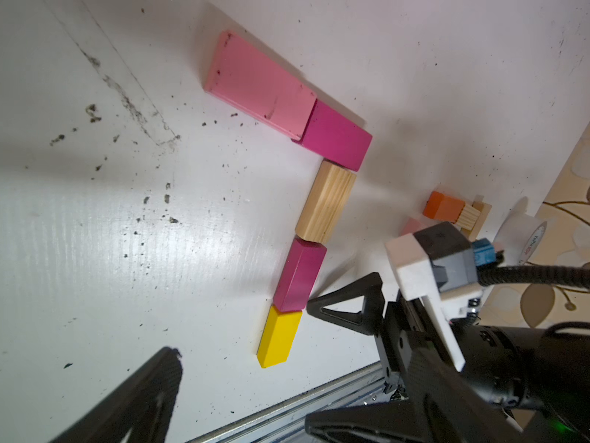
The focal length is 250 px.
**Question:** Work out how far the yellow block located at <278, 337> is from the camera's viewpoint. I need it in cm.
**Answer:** Somewhere near 23.0 centimeters.

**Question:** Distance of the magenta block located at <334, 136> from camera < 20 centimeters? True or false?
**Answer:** true

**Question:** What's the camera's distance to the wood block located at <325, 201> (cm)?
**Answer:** 19.4 centimeters or so.

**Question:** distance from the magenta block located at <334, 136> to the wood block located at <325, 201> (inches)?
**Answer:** Somewhere around 1.8 inches.

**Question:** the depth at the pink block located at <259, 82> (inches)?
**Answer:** Its depth is about 5.2 inches.

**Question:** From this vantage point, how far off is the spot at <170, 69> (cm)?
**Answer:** The spot at <170, 69> sits about 12.3 centimeters away.

